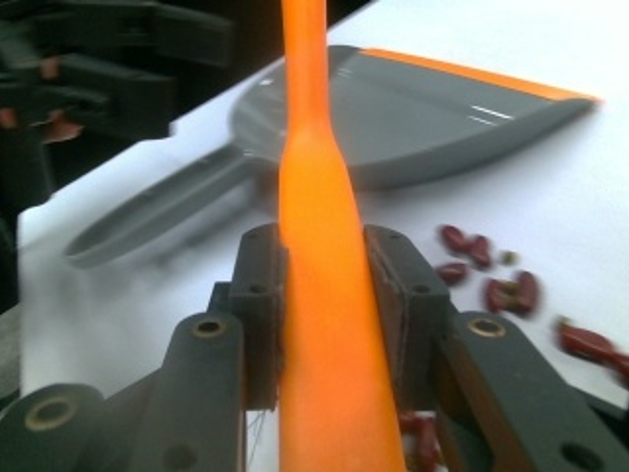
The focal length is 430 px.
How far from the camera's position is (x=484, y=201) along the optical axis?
19.3cm

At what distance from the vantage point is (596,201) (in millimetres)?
175

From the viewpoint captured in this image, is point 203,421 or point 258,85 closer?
point 203,421

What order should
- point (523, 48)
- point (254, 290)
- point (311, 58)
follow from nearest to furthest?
point (254, 290), point (311, 58), point (523, 48)

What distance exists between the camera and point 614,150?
191mm

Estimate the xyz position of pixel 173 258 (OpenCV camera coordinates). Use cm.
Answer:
(-7.9, 1.3, 23.3)

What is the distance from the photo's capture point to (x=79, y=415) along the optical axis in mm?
55

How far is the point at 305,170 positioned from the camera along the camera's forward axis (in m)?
0.109

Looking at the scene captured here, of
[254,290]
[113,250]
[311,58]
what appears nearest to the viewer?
[254,290]

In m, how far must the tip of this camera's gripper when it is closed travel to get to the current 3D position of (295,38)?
0.063

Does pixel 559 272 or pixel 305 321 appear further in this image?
pixel 559 272

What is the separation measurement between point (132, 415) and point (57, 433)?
0.012 m

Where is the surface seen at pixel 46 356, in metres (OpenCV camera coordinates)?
(-0.138, 0.062, 0.209)

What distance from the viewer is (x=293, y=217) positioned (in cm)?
10.0

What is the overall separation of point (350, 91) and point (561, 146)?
0.472 ft

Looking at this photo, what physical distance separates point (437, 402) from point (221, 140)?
279 millimetres

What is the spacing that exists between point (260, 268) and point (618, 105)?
0.209m

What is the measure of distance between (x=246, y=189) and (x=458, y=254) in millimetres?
133

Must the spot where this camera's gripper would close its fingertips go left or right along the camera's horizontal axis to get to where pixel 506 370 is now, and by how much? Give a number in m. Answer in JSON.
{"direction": "right", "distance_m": 0.026}

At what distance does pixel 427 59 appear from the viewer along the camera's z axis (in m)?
0.294

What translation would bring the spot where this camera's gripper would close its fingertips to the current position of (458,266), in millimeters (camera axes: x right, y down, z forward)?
(55, 5, 56)

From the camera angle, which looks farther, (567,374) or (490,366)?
(567,374)

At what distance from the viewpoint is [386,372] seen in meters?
0.081

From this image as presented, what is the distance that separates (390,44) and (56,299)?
302 millimetres

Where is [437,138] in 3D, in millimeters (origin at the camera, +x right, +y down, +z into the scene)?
(65, -52, 232)

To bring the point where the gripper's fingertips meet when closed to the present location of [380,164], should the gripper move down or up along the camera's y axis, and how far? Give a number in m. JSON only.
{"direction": "up", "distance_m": 0.038}

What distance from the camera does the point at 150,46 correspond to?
0.221m
